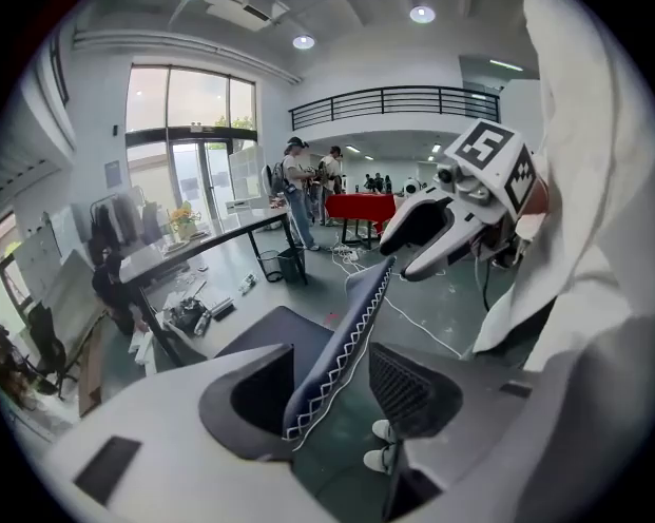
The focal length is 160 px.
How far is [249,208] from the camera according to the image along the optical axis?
3.319 meters

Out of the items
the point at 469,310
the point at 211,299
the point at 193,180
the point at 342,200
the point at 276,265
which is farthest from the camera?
the point at 193,180

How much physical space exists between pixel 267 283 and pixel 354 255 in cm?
114.0

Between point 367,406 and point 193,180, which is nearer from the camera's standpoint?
point 367,406

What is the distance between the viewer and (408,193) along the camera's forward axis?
261.7cm

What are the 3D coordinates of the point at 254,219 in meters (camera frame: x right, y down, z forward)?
(-0.478, -0.275, 0.983)

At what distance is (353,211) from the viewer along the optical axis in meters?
2.035

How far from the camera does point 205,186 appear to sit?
3263 millimetres

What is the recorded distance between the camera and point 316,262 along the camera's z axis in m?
2.034

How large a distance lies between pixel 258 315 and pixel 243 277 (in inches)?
29.33

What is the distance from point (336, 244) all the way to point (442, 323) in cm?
183.2

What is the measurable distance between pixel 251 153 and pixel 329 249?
114.51 inches

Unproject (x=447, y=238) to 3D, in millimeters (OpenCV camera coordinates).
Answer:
(119, -23, 134)

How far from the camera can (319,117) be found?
163.60 inches

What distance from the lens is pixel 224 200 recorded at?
12.448ft

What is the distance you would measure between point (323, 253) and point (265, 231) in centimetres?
201.6

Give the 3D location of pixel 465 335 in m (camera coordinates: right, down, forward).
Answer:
(1.033, 0.557, 0.890)

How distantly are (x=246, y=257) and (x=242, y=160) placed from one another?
2642 mm

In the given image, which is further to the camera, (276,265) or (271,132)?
(271,132)

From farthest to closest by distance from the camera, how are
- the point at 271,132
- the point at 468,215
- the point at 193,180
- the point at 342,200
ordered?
the point at 271,132 > the point at 193,180 > the point at 342,200 > the point at 468,215

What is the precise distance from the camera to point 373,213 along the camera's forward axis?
1909 mm

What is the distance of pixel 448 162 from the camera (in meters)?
0.130

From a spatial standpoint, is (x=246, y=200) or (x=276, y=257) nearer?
(x=276, y=257)
